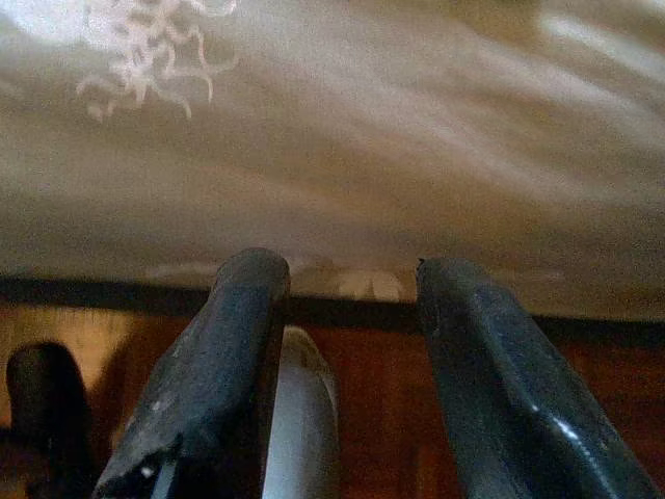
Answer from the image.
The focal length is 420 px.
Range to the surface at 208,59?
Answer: 13.2 cm.
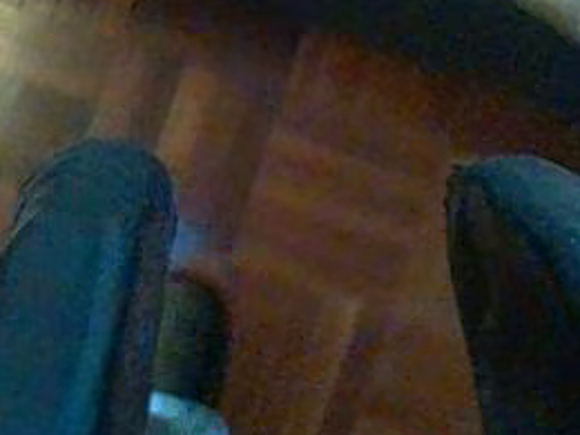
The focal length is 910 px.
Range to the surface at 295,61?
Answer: 68.1 cm.
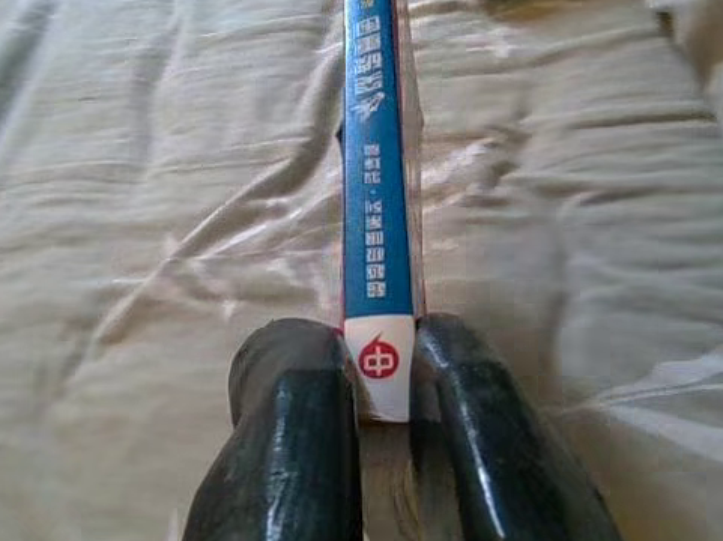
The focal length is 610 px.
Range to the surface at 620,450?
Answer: 25.7 cm.
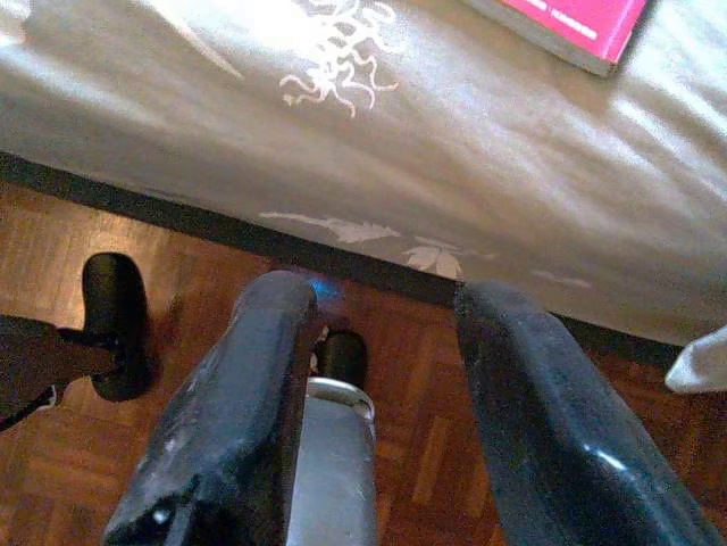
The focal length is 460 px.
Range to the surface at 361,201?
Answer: 26.8 cm.
